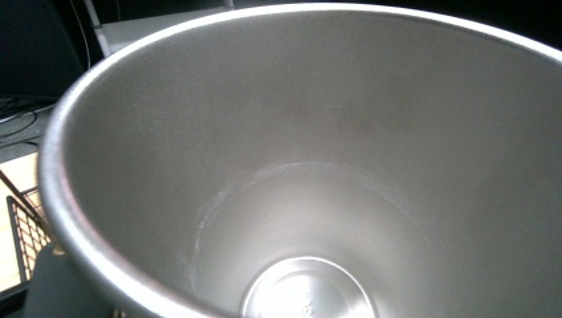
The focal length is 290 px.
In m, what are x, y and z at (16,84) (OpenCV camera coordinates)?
(-1.222, -0.347, 1.320)

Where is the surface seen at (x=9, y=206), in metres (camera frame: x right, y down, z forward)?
(-0.198, 0.034, 0.209)

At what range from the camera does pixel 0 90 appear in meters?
1.34

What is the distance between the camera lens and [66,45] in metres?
1.20

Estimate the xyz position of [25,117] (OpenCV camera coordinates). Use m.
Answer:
(-1.301, -0.214, 1.454)

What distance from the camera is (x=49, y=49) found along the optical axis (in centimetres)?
121.0

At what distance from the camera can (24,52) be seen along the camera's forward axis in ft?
4.00

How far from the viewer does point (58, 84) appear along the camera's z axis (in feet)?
4.34

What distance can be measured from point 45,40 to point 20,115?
0.52 m

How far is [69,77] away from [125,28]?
14.88 inches

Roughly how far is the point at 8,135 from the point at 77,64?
49.8 centimetres

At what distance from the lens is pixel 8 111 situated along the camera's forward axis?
57.37 inches

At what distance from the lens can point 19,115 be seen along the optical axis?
1457mm

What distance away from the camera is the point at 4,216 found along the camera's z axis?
0.29 meters

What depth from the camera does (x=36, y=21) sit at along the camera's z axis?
1.13m
